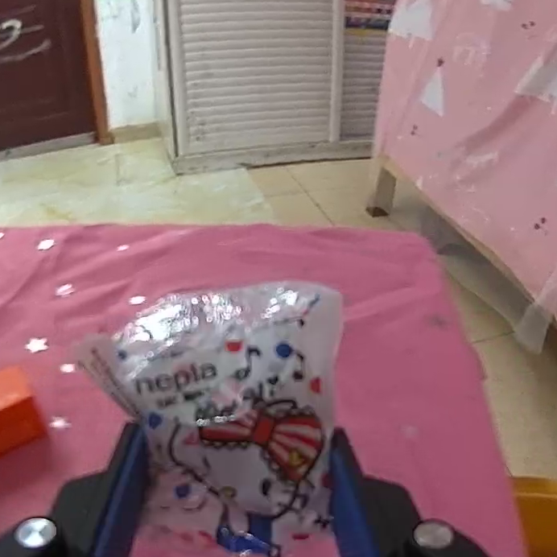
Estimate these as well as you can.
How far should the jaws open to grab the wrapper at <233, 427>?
49 millimetres
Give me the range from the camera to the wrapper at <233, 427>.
107 millimetres
